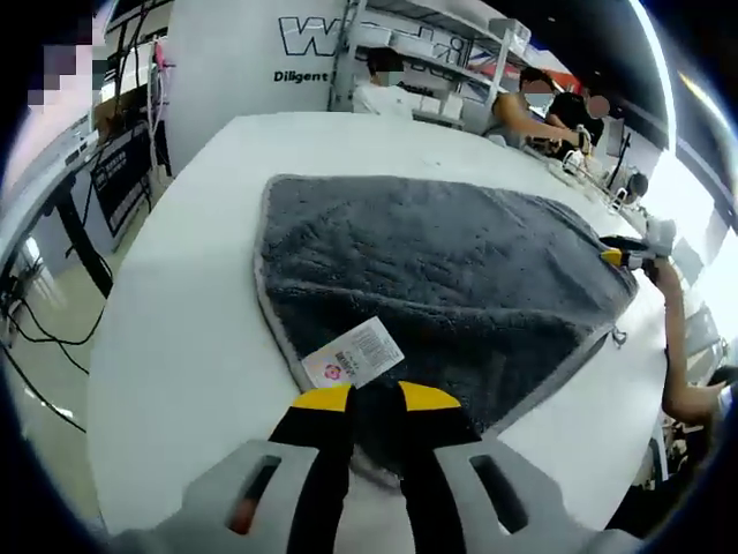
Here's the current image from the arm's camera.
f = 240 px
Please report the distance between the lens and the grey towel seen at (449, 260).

0.211 m

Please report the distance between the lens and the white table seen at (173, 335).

0.122 m

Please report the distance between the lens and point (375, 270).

0.184 m

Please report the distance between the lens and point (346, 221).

0.223 m

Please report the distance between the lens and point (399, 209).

0.259 m

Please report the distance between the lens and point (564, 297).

0.206 m

